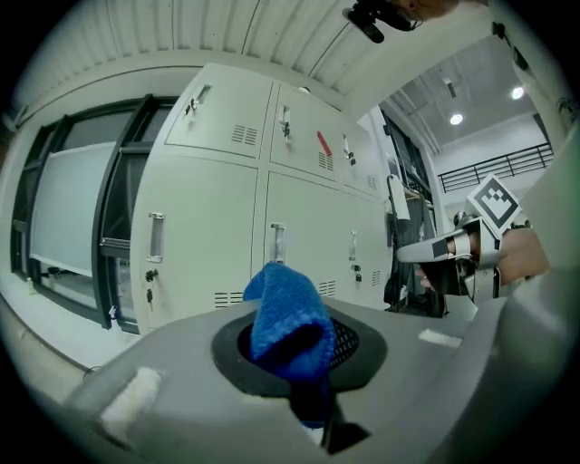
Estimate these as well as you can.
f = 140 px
Question: Pick the farther one: the surface at column 333, row 134 or the surface at column 248, row 217.
Answer: surface at column 333, row 134

Question: Is the distance from the camera to the surface at column 378, row 281 greater than the distance to the surface at column 233, row 187? (Y/N)
Answer: Y

Question: In the actual world, the surface at column 170, row 294 is how far from the surface at column 333, row 134? I need it in millimeters. Leave out the unit.
Answer: 746

